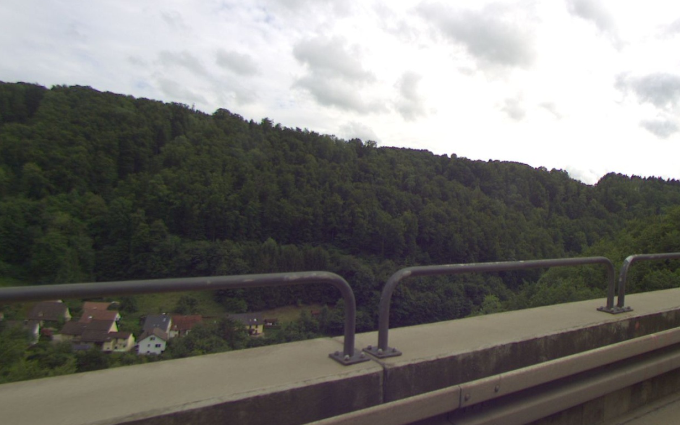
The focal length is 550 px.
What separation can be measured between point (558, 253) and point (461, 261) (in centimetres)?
79

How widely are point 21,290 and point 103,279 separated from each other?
222 millimetres

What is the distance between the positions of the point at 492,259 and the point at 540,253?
372 mm

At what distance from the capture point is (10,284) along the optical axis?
1.81 m

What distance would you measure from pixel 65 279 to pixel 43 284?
0.21 feet

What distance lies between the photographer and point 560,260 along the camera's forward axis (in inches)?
132

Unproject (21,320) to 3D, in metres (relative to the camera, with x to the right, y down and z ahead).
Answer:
(-8.62, 2.90, 16.18)

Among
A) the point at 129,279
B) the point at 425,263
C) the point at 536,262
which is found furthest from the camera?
the point at 536,262

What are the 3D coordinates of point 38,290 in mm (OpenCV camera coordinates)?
(-929, 239, 1837)

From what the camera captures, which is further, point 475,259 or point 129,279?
point 475,259

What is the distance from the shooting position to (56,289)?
184cm

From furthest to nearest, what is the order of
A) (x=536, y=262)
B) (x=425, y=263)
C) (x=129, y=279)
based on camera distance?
(x=536, y=262), (x=425, y=263), (x=129, y=279)

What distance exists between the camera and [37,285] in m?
1.84

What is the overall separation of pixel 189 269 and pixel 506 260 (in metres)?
1.82

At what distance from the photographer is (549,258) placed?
3297 mm

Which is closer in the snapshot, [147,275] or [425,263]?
[147,275]

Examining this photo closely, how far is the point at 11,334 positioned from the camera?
15.9 m

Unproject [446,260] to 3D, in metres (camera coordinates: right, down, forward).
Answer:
(0.56, 0.25, 2.81)

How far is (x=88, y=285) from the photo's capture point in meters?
1.90

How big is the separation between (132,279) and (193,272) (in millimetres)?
206

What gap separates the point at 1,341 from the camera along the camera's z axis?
15754mm

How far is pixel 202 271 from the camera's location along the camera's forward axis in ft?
6.98
